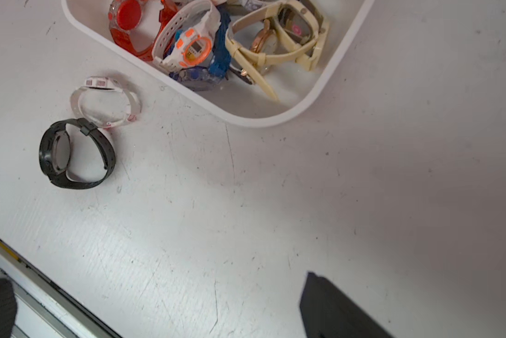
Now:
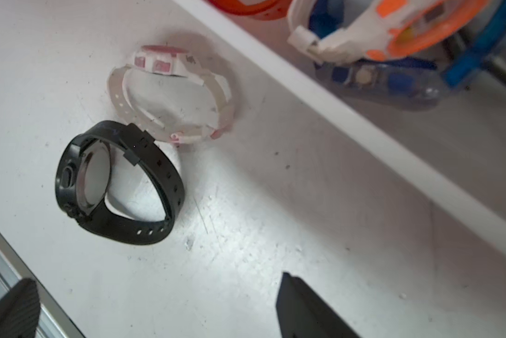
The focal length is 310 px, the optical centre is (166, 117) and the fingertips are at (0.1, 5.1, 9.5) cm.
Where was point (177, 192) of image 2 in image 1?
[111, 152]
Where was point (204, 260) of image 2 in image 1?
[128, 196]
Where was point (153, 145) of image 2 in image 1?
[96, 130]
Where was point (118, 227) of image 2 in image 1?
[76, 184]
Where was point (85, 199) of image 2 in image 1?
[56, 165]
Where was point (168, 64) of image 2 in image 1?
[104, 82]
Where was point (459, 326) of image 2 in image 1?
[245, 190]
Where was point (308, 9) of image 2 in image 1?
[162, 51]
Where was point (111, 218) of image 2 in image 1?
[70, 182]
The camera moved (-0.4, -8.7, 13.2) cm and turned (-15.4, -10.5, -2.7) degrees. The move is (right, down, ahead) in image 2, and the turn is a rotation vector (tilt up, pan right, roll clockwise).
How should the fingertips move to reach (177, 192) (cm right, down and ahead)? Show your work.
Same point in image 1: (111, 152)
Lens distortion: small
Corrected for the turn = (111, 152) rotated by (15.4, 10.5, 2.7) degrees = (169, 67)
Disparity in y = 67 - 192 = -125 px
Pixels from centre = 67 - 117 = -50 px
Depth = (focal length · move down - pixels from centre · move ahead) / disparity = (310 · (-8.7) - (-50) · 13.2) / (-125) = (-2697 - (-660)) / (-125) = -2037 / (-125) = 16.3 cm
Right of the camera ≈ 0.6 cm
Down from the camera ≈ 3.6 cm
Offset = (right, down, depth) - fingertips = (0.6, 3.6, 16.3) - (0.1, 5.1, 9.5) = (0.5, -1.5, 6.8) cm
Is that point where the fingertips would close? no
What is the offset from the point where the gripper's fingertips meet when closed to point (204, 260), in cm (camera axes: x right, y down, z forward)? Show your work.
Same point in image 1: (128, 196)
Lens distortion: small
Corrected for the turn = (128, 196) rotated by (15.4, 10.5, 2.7) degrees = (184, 110)
Disparity in y = 110 - 260 = -150 px
Pixels from centre = 110 - 117 = -7 px
Depth = (focal length · move down - pixels from centre · move ahead) / disparity = (310 · (-8.7) - (-7) · 13.2) / (-150) = (-2697 - (-92.4)) / (-150) = -2604.6 / (-150) = 17.4 cm
Right of the camera ≈ 2.1 cm
Down from the camera ≈ 7.5 cm
Offset = (right, down, depth) - fingertips = (2.1, 7.5, 17.4) - (0.1, 5.1, 9.5) = (2.0, 2.4, 7.9) cm
Is that point where the fingertips would close? no
